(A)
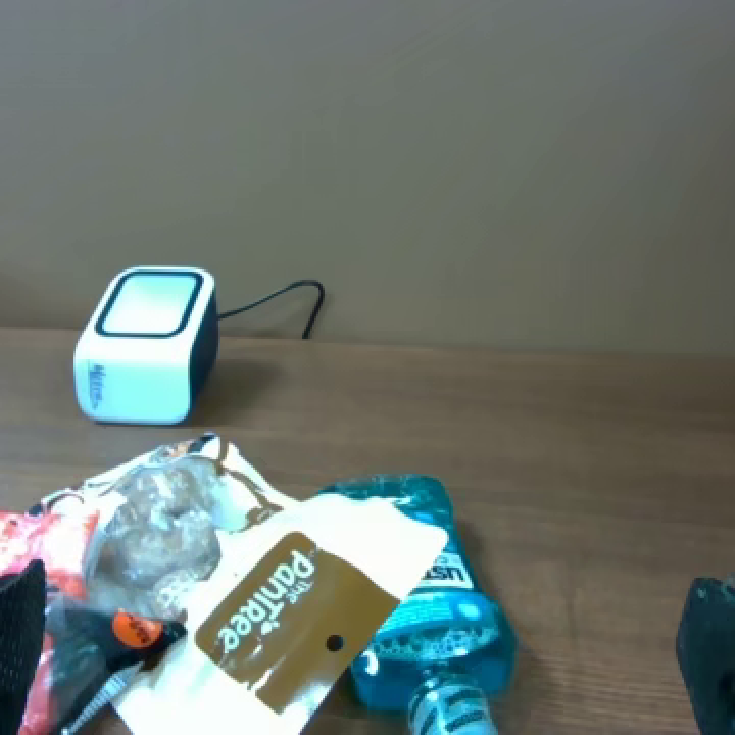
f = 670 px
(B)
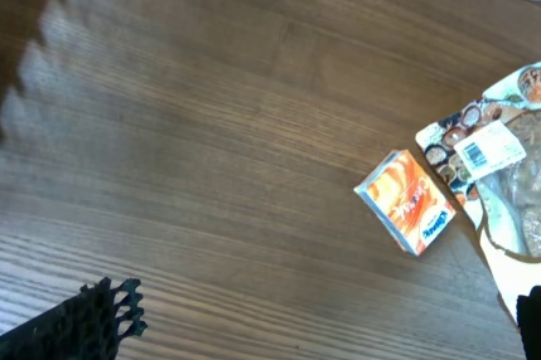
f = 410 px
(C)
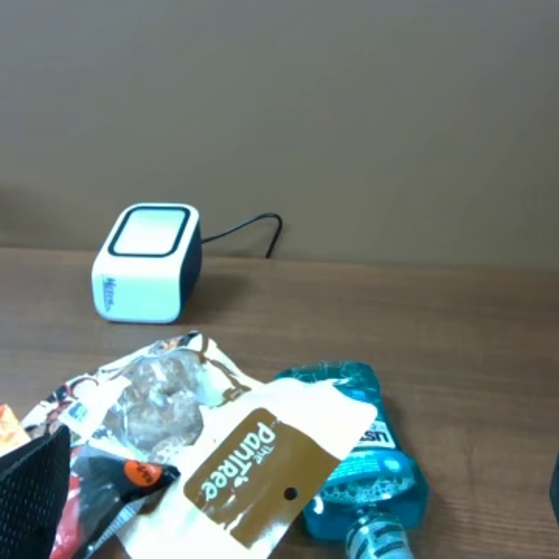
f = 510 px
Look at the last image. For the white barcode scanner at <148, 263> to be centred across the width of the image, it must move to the right.
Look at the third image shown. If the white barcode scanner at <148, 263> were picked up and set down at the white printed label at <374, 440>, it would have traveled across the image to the right.
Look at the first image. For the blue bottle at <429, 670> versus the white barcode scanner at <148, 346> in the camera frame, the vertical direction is down.
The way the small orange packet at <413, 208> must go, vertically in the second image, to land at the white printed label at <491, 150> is up.
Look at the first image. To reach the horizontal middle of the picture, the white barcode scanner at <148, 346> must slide right.
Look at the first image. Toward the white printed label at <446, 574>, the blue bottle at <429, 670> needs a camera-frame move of 1.1 centimetres right, 2.7 centimetres up and 3.8 centimetres forward.
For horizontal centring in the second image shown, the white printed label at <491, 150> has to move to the left.
